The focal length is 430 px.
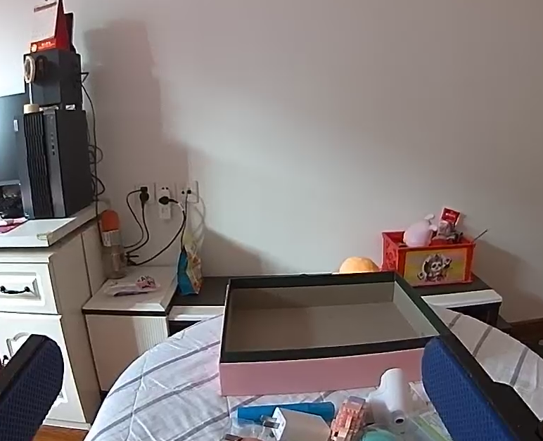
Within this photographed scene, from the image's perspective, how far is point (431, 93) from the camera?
1614 mm

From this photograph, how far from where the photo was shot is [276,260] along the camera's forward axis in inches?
68.06

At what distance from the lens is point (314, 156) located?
165.1cm

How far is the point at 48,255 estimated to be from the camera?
1.15m

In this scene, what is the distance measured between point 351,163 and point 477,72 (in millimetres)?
686

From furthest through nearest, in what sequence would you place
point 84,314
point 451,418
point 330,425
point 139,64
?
point 139,64
point 84,314
point 330,425
point 451,418

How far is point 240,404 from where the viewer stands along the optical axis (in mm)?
457

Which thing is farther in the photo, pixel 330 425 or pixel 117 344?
pixel 117 344

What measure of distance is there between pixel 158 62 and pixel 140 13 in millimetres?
228

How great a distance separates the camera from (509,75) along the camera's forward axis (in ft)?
5.26

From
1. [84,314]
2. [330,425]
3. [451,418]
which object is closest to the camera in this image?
[451,418]

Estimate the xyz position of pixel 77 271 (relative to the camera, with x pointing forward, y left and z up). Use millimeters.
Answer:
(1330, 639, -173)

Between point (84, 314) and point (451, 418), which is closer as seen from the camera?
point (451, 418)

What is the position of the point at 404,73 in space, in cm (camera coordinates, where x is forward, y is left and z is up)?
(159.6, -53.3, 57.7)

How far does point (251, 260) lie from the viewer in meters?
1.73

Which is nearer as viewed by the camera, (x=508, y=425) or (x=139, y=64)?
(x=508, y=425)

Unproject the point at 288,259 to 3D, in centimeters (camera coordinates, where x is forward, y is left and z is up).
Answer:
(172.9, -6.6, -15.4)

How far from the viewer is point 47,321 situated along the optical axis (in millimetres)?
1189

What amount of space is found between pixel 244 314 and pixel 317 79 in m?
1.16

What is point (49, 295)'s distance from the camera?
45.93 inches

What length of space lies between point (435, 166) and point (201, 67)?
1.01 meters

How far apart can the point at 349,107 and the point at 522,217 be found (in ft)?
3.10

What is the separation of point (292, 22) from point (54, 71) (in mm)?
898
